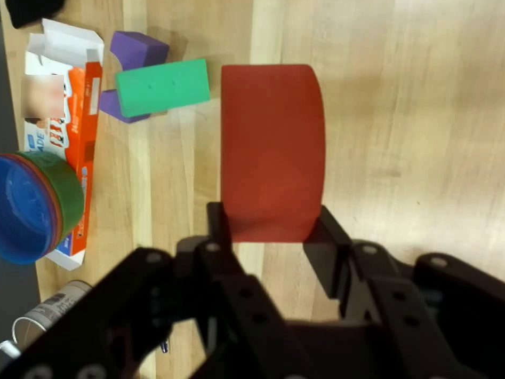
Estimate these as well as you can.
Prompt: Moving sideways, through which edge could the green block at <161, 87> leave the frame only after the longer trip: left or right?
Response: right

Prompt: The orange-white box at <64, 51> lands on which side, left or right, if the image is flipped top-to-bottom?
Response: left

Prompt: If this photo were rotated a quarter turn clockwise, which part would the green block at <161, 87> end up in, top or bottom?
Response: top

